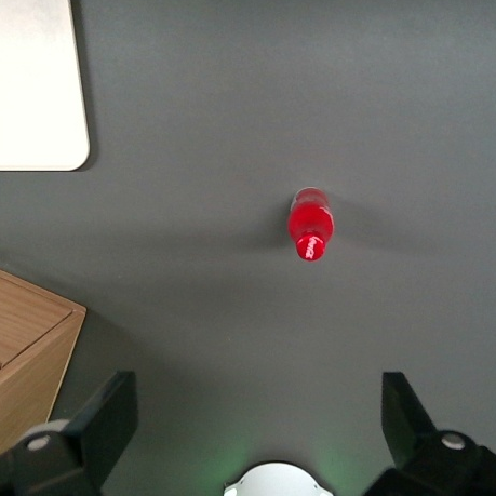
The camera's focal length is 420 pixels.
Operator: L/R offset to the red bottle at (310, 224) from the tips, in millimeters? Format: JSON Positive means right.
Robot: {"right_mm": 39}
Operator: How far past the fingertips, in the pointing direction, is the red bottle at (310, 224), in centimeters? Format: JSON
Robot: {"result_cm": 28.4}
